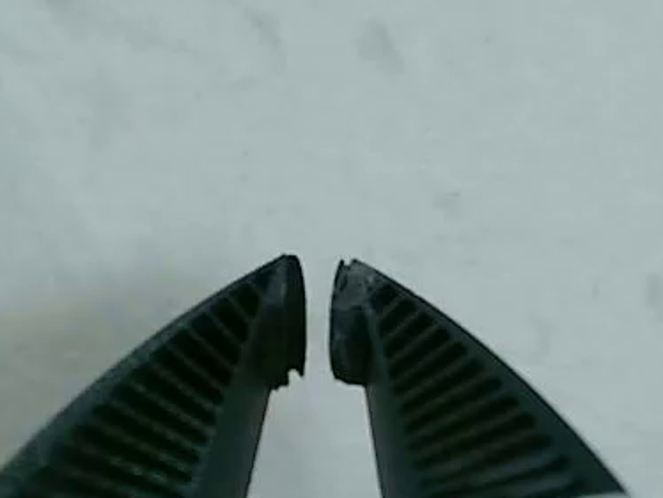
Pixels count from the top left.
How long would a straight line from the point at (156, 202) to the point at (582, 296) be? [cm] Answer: 8.3 centimeters
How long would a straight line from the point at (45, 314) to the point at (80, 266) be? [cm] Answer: 1.0 centimeters
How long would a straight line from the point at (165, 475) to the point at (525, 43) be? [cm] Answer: 11.2 centimeters
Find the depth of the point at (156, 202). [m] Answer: 0.144 meters
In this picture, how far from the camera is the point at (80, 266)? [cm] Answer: 14.1 centimeters
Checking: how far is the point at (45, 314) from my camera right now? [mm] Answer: 139 millimeters
